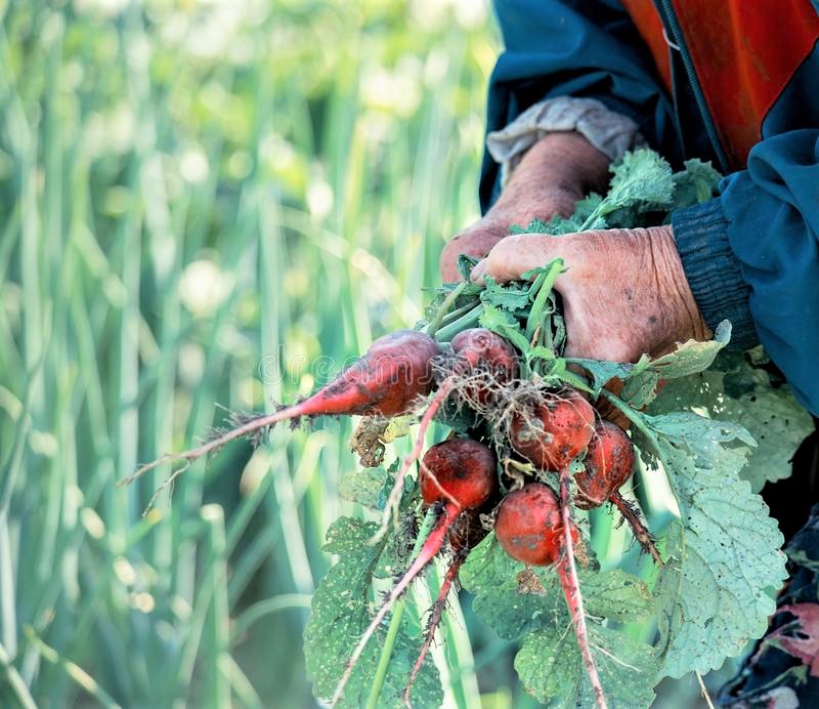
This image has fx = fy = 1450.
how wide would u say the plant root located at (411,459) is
5 millimetres
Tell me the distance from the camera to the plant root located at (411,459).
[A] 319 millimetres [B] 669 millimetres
[B]
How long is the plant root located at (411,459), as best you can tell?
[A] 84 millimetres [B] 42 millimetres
[A]
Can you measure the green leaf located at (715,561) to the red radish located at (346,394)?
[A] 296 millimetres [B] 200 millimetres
[B]
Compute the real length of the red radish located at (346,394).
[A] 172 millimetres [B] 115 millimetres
[A]
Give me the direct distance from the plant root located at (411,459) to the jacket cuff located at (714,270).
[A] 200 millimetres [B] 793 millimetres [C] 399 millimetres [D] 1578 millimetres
[A]
